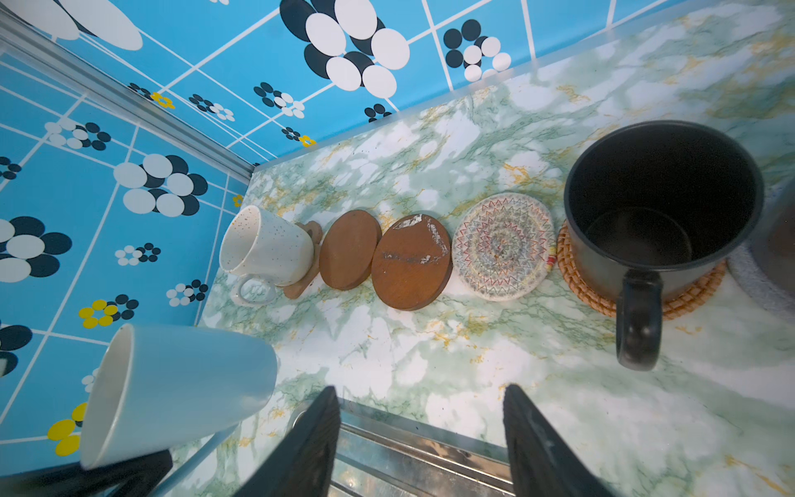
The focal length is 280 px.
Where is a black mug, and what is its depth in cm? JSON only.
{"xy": [663, 206], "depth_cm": 20.7}
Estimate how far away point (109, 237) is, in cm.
52.2
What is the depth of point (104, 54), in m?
0.472
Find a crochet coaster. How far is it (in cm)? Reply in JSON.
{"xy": [503, 245], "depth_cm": 27.7}
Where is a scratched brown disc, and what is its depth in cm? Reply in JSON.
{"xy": [411, 262], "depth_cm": 32.2}
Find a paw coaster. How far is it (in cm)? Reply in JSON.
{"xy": [301, 285], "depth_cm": 41.9}
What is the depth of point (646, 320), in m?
0.142
